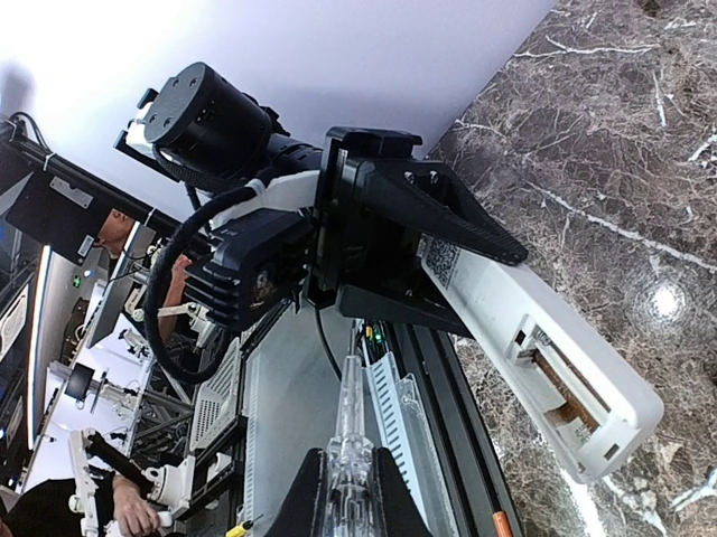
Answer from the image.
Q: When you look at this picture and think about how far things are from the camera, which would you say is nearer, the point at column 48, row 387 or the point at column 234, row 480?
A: the point at column 234, row 480
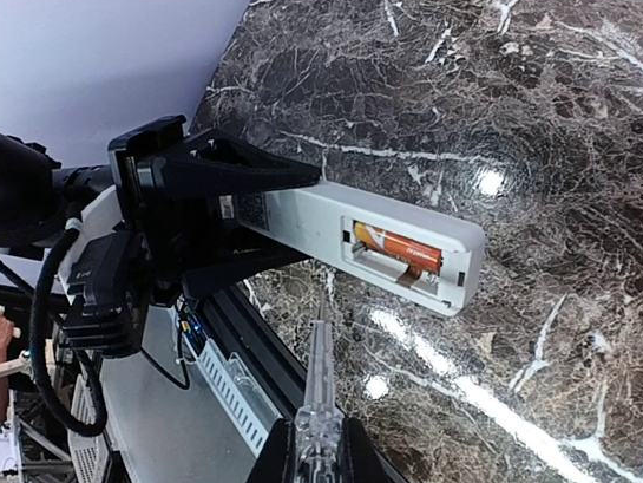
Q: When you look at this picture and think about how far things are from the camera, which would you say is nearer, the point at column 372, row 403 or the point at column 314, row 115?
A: the point at column 372, row 403
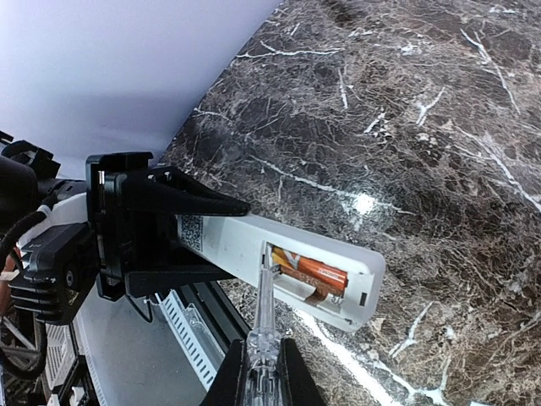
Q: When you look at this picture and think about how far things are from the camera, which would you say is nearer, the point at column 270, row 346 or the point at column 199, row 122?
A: the point at column 270, row 346
